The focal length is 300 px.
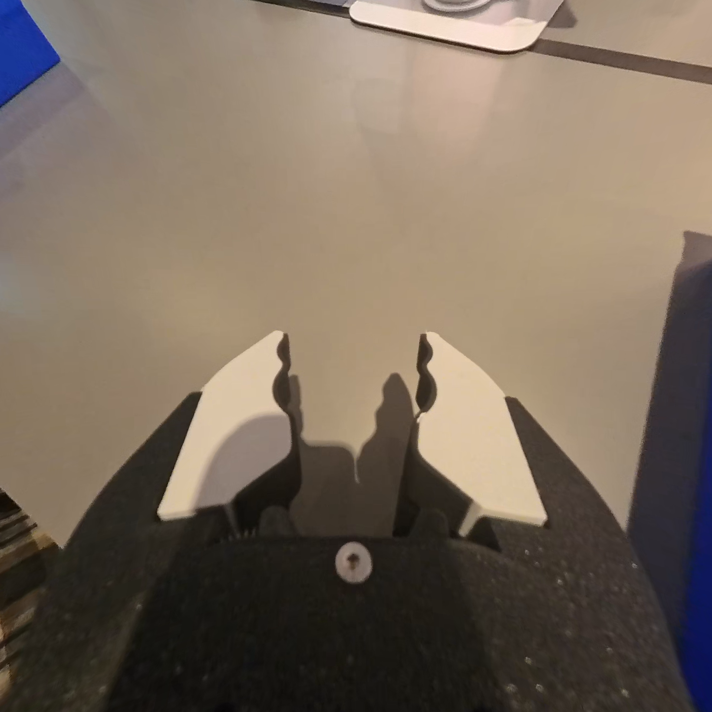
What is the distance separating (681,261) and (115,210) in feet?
1.575

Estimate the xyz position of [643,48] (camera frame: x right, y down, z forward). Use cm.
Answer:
(28.5, -30.4, 29.6)

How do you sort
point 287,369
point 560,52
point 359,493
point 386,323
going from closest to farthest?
point 287,369 < point 359,493 < point 386,323 < point 560,52

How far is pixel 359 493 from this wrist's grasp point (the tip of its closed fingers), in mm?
102

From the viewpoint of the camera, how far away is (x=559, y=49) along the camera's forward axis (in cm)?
30.9

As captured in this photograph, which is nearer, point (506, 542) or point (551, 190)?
point (506, 542)

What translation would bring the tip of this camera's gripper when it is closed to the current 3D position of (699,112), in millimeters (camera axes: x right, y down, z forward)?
(300, -203, 117)

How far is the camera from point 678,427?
17.8 centimetres

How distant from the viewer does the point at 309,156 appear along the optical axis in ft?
0.954

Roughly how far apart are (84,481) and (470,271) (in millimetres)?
311

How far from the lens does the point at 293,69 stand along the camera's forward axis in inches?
13.53

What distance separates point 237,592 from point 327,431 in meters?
0.153

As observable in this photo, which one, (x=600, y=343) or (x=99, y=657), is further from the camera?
(x=600, y=343)

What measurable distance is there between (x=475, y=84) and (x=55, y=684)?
17.49 inches

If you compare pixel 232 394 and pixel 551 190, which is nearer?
pixel 232 394

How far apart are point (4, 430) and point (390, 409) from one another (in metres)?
0.284

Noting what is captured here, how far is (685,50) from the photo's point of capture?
0.949ft

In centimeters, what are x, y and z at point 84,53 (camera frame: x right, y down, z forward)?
(-36.6, -40.7, 40.2)

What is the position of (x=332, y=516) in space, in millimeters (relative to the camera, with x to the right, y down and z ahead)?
(-14, 97, 180)

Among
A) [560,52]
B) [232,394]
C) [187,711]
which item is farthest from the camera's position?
[560,52]

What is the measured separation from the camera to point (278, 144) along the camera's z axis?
301mm

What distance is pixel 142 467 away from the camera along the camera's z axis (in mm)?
68

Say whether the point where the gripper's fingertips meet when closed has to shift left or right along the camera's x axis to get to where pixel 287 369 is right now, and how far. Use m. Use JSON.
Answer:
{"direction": "left", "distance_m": 0.028}

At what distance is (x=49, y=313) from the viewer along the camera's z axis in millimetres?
255

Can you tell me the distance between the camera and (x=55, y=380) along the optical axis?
231 mm

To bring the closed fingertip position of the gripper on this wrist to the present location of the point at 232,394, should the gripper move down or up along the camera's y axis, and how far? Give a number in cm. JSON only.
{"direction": "down", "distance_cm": 2.1}

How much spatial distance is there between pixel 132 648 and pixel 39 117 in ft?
1.891
